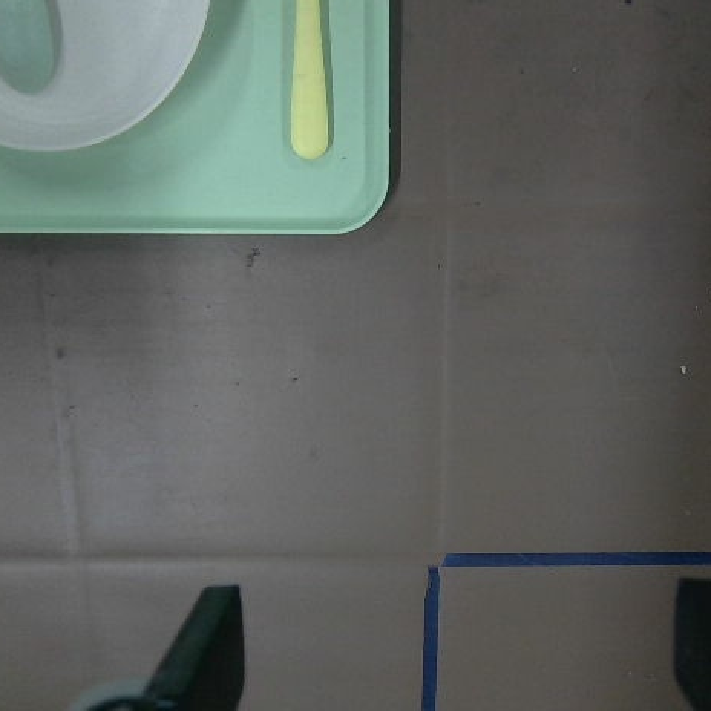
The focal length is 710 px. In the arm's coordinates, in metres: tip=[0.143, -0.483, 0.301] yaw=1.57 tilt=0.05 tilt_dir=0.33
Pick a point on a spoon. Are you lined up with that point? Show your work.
Spoon: pixel (19, 9)
Where the gripper would land: (414, 362)
Error right in the picture ≈ -0.220 m
Error up in the picture ≈ 0.212 m
Picture right, in the arm's axes = (cos(yaw), sin(yaw)) = (cos(1.57), sin(1.57)) = (0.001, 1.000)
Picture up, in the arm's axes = (-sin(yaw), cos(yaw)) = (-1.000, 0.001)
Move = error right × picture right + error up × picture up = -0.220 × (0.001, 1.000) + 0.212 × (-1.000, 0.001) = (-0.212, -0.220) m
Goal = tip + move = (0.143, -0.483) + (-0.212, -0.220) = (-0.069, -0.703) m
Distance to move = √((-0.212)² + (-0.220)²) = 0.306 m
Lined up (within 0.02 m)? 0.306 ≥ 0.02, so no
